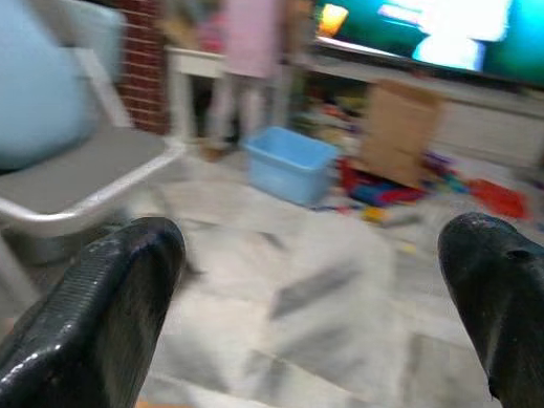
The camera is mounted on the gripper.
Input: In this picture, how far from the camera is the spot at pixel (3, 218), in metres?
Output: 0.75 m
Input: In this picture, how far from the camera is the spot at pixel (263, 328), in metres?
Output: 1.04 m
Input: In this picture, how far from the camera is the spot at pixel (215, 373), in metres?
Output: 0.93 m
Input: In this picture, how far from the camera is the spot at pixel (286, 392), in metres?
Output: 0.90 m
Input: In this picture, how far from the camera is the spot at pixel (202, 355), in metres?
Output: 0.97 m
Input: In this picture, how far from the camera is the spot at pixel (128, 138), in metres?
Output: 0.97 m
